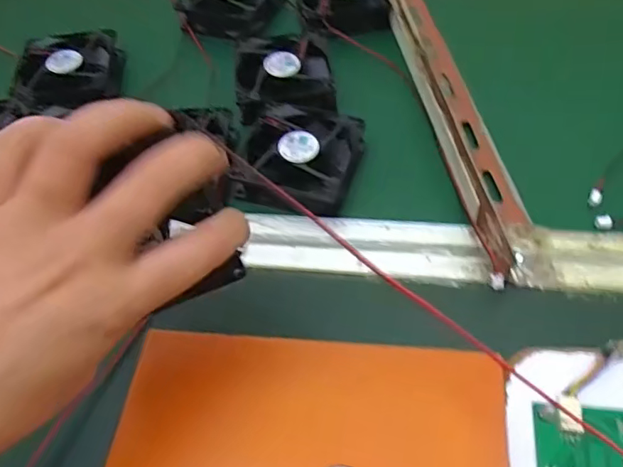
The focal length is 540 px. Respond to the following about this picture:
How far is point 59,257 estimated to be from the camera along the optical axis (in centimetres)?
18.8

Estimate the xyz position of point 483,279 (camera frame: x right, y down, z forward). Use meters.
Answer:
(0.110, 0.030, 0.339)

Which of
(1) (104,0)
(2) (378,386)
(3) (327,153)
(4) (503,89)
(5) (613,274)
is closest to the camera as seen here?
(2) (378,386)

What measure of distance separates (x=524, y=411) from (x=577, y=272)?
4.22 inches

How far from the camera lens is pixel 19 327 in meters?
0.184

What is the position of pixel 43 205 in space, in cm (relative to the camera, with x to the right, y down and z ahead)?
(-9.2, -0.9, 18.9)

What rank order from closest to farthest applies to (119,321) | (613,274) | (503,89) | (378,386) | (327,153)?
1. (119,321)
2. (378,386)
3. (613,274)
4. (327,153)
5. (503,89)

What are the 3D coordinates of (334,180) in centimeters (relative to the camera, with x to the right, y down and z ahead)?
(1.6, -3.6, 36.8)

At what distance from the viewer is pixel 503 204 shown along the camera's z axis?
0.371 meters

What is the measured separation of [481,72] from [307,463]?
1.485 feet

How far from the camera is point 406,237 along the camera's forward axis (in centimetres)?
36.3

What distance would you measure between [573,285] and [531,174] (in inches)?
10.34

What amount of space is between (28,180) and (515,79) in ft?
1.647

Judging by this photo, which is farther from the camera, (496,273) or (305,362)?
(496,273)

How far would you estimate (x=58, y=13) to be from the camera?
70.4 centimetres

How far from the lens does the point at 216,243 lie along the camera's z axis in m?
0.217

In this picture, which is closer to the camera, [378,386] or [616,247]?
[378,386]

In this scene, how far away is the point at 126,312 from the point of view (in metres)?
0.202

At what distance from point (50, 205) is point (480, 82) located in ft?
1.609

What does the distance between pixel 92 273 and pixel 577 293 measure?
0.917ft

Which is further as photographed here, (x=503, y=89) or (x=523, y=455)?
(x=503, y=89)

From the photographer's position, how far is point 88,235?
0.629ft

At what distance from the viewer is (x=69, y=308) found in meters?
0.190
